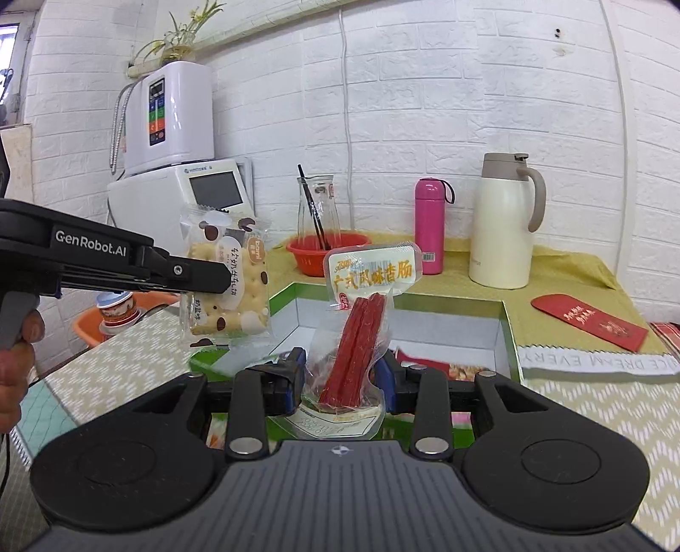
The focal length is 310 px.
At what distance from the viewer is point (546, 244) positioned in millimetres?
600

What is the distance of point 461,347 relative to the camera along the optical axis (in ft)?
1.22

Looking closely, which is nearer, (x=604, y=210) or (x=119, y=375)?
(x=119, y=375)

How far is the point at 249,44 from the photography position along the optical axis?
704mm

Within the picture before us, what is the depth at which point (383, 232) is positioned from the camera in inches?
29.50

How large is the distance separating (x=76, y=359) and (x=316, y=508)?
0.52m

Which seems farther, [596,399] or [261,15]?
[261,15]

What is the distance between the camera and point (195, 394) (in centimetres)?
7.4

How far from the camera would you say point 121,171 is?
85.4 cm

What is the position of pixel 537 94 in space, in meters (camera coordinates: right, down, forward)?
(0.421, -0.393, 0.500)

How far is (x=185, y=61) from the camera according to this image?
59.6 cm

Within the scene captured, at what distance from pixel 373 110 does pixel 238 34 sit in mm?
471

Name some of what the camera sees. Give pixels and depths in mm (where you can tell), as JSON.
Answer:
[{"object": "box", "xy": [450, 326], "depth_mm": 370}, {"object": "glossy clear sausage pouch", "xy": [361, 322]}]

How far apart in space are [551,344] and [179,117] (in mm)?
882

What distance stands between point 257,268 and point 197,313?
5.2 centimetres

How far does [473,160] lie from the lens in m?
0.61

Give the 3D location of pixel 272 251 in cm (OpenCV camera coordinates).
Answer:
(-18.7, -7.0, 85.0)

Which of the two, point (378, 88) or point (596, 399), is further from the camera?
point (378, 88)
